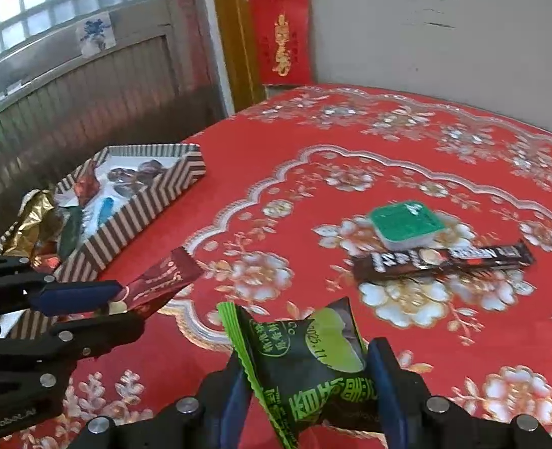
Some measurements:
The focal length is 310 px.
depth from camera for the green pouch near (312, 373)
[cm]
8.7 centimeters.
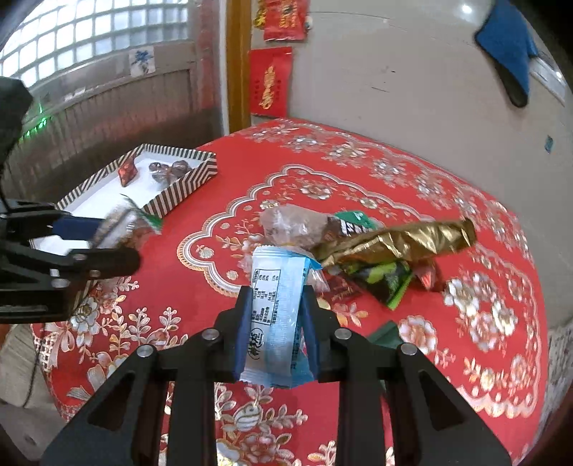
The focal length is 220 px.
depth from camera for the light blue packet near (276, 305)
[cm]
10.9 centimeters.
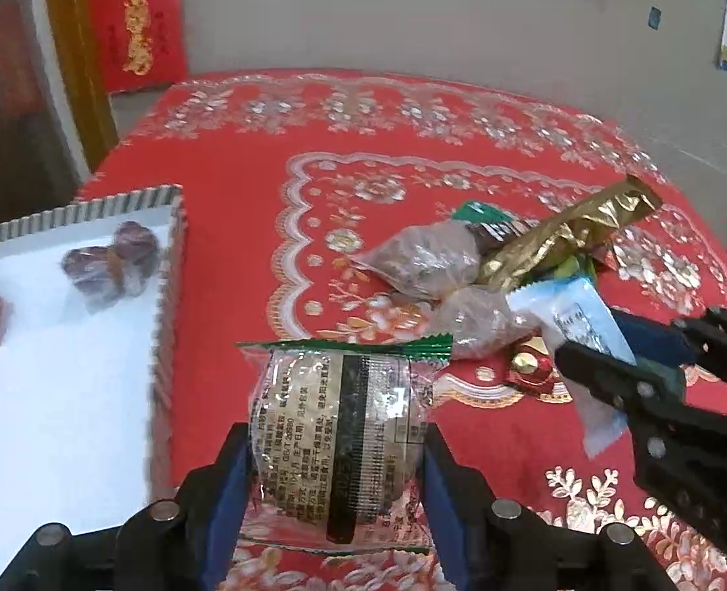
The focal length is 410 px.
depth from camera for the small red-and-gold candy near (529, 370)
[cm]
23.8 centimeters.
